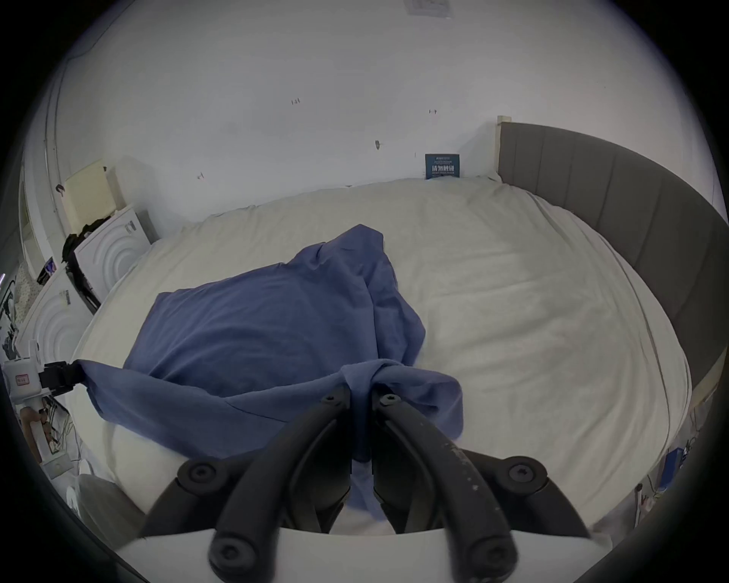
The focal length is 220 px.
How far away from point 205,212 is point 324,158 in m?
0.790

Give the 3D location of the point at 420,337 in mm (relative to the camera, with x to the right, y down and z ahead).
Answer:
(69, 56, 255)

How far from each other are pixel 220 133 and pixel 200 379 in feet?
3.806

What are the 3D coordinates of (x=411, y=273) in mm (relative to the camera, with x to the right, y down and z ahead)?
(79, -31, 360)

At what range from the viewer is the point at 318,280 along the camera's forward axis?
359mm

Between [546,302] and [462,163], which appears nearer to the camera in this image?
[546,302]

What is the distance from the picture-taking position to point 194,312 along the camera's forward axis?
1.153 feet

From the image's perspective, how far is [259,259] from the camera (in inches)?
18.59

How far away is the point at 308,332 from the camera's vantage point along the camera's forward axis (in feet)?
0.963

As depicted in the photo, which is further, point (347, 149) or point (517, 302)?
point (347, 149)

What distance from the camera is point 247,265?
0.462 meters

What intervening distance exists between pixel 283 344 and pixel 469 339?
251mm

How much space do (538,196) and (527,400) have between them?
2.377 feet

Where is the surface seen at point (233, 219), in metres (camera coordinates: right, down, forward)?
(-0.569, -0.315, 0.791)

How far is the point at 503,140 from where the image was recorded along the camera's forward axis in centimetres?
68.1

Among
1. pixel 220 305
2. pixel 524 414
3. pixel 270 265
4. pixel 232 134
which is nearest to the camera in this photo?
pixel 524 414

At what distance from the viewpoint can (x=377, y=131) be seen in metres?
0.802

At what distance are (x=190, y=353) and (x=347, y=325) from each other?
27.6 centimetres

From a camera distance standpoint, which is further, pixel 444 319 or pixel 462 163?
pixel 462 163

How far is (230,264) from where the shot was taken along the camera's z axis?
0.481 m

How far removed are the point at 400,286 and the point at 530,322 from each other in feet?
0.693

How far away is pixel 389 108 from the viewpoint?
28.71 inches

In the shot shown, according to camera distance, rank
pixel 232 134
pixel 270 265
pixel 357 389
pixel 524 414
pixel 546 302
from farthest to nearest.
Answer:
pixel 232 134 → pixel 270 265 → pixel 546 302 → pixel 524 414 → pixel 357 389
